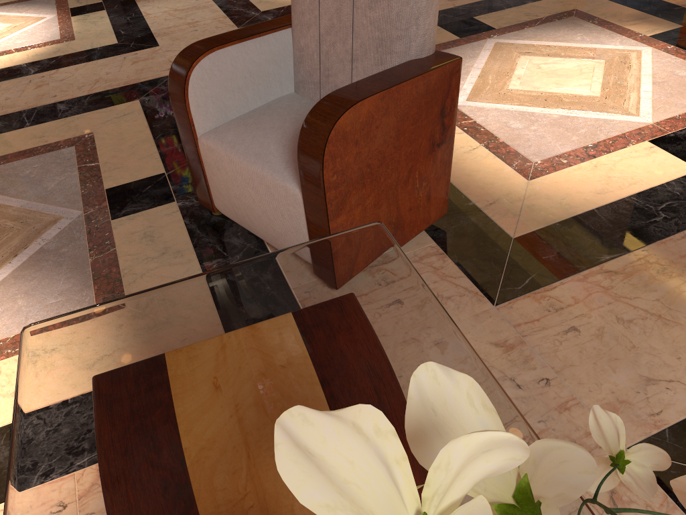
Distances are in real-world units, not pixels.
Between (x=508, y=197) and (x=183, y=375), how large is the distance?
1.46m

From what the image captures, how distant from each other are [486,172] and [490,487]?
1.97 meters

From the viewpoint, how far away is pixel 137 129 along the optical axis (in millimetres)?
2784

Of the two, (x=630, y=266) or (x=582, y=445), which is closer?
(x=582, y=445)

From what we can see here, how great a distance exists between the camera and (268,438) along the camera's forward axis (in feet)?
2.84

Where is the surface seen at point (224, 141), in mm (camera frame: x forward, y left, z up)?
(1858, 370, 289)

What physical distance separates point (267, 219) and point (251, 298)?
2.37 ft

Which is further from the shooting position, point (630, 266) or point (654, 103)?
point (654, 103)

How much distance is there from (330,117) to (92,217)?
4.00ft

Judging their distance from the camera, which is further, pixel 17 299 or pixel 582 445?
pixel 17 299

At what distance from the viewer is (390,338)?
1.00 meters

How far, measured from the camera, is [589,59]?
2956 mm

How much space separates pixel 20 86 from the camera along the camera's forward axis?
333 cm

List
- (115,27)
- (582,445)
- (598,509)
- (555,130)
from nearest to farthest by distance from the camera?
(598,509) → (582,445) → (555,130) → (115,27)

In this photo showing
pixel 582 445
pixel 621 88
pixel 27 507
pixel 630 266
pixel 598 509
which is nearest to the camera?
pixel 27 507

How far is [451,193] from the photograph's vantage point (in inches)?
84.9

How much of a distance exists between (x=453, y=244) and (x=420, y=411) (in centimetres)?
158

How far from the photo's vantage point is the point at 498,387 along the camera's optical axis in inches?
35.5

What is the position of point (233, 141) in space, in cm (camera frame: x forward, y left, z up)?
(184, 34, 29)

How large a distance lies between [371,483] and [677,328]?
1.58 metres

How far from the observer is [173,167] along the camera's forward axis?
2.48 m

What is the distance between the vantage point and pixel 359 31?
5.71 ft

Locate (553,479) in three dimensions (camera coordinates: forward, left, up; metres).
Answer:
(0.41, -0.15, -0.17)
